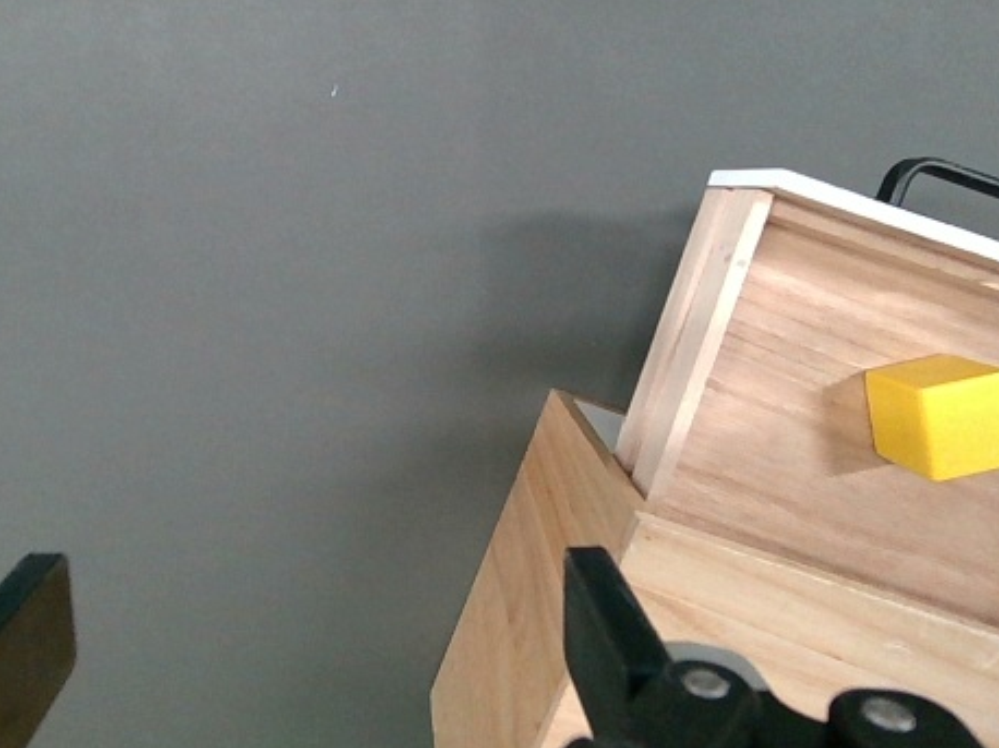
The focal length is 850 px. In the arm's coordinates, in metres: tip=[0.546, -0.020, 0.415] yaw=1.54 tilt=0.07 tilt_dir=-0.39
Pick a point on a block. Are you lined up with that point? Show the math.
Block: at (941, 415)
Going straight down, the gripper lands at: (375, 284)
Gap right in the image: about 0.291 m
Gap up in the image: about -0.048 m
Image right, in the arm's axes = (cos(yaw), sin(yaw)) = (cos(1.54), sin(1.54)) = (0.031, 1.000)
Image up, in the arm's axes = (-sin(yaw), cos(yaw)) = (-1.000, 0.031)
Move = gap right * image right + gap up * image up = 0.291 * (0.031, 1.000) + (-0.048) * (-1.000, 0.031) = (0.057, 0.290) m
Goal = tip + move = (0.546, -0.020) + (0.057, 0.290) = (0.603, 0.270) m
Distance to move = sqrt(0.057^2 + 0.290^2) = 0.296 m
Lined up (within 0.02 m)? 0.296 >= 0.02, so no
